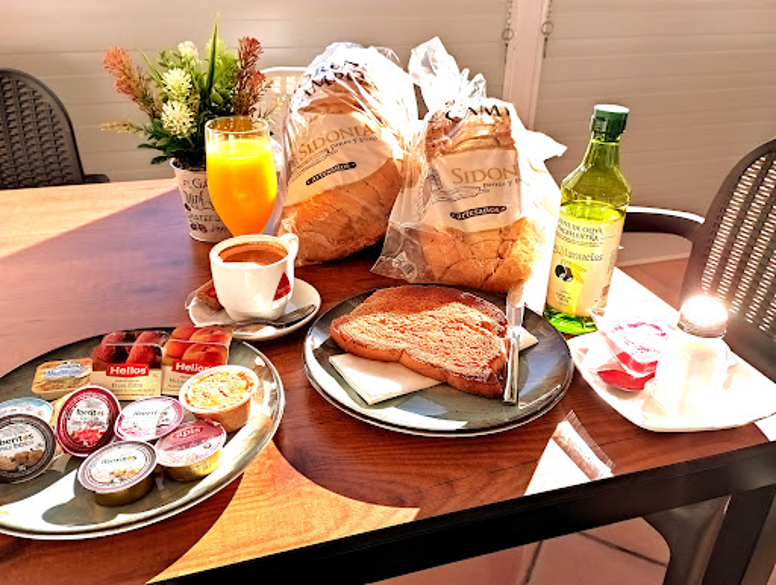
width of the flower arrangement - 8 inches.
width of the toasted bread slice - 4 inches.
width of the clear plastic bread bag at (x=470, y=190) - 7 inches.
length (the silver serving platter at (x=443, y=397)) - 10 inches.
the toasted bread slice end-to-end length - 7 inches.
